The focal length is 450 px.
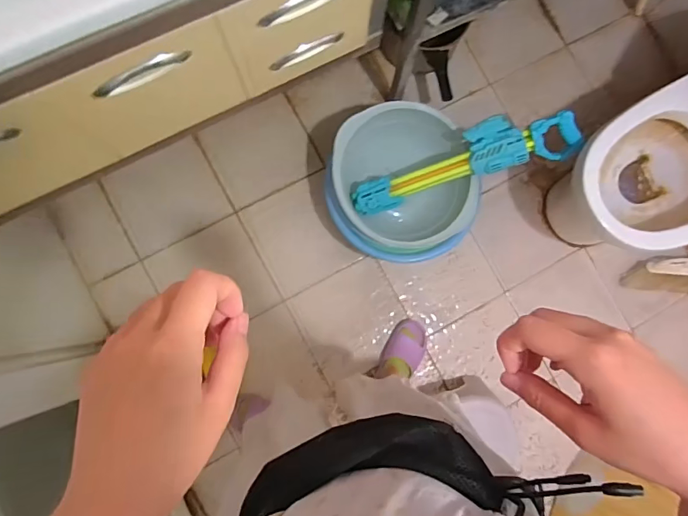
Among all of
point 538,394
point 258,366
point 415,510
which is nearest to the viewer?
point 538,394

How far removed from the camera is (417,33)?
3.157ft

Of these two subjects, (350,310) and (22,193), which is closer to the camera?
(22,193)

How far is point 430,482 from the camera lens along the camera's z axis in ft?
1.293

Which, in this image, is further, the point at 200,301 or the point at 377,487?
the point at 377,487

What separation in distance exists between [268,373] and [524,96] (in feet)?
3.561

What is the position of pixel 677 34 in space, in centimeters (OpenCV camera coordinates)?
(98.3, -65.9, 127.5)

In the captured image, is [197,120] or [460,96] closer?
[197,120]

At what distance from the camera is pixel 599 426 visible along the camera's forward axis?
0.239 metres

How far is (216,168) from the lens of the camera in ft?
4.286

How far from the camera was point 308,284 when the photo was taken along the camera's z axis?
50.52 inches

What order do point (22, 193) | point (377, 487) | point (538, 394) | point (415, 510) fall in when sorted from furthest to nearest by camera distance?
point (22, 193) → point (377, 487) → point (415, 510) → point (538, 394)

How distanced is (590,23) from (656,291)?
2.819 ft

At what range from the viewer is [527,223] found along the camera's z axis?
1329mm

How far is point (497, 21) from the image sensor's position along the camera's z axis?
4.355 feet

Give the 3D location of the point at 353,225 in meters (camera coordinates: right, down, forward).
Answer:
(0.025, -0.083, 1.167)

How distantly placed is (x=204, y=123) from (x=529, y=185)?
92.5 cm

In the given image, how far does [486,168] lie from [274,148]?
0.597m

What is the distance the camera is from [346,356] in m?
1.272

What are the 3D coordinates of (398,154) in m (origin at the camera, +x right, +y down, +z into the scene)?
(0.150, -0.281, 1.231)

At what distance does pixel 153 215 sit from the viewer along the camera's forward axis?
129.8 cm

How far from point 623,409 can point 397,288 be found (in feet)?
3.514

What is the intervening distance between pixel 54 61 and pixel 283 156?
71.8 cm
